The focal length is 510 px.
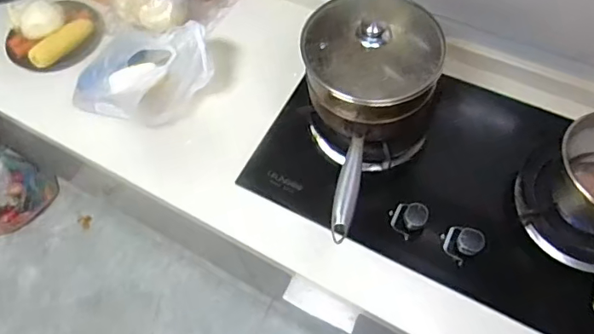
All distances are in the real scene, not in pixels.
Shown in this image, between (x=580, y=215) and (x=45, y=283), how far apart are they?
1.767 m

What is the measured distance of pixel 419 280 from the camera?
2.859 feet

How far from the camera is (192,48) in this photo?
99.2 cm

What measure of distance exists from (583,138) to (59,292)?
5.743ft

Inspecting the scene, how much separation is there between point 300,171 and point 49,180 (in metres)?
1.460

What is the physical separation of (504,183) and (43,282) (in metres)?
1.672

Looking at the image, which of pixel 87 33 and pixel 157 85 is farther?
pixel 87 33

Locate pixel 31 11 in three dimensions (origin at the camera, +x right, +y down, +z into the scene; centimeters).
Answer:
(-62.1, -36.7, 116.4)

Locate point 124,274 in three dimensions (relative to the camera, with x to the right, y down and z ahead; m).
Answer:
(-0.598, 0.367, 1.824)

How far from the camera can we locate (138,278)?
1809mm

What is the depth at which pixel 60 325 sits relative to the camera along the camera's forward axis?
182.3cm

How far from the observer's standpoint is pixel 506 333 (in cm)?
83.5

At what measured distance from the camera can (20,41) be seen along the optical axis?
1.209m

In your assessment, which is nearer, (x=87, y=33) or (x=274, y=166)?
(x=274, y=166)

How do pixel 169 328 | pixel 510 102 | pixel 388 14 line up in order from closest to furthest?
1. pixel 388 14
2. pixel 510 102
3. pixel 169 328

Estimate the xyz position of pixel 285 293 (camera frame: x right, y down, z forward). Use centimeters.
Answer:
(-3.8, 41.0, 173.6)

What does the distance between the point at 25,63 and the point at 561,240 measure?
4.007ft

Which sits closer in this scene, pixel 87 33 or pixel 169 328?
pixel 87 33

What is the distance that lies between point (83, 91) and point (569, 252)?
986 mm

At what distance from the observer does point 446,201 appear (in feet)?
3.340

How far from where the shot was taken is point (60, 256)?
6.399ft

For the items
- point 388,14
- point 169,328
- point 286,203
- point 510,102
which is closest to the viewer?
point 388,14

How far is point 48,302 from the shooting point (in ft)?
6.097
